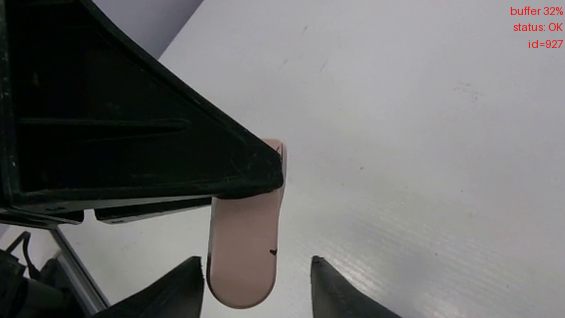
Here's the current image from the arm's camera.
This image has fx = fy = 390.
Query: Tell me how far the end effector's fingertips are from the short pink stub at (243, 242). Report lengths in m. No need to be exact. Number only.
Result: 0.02
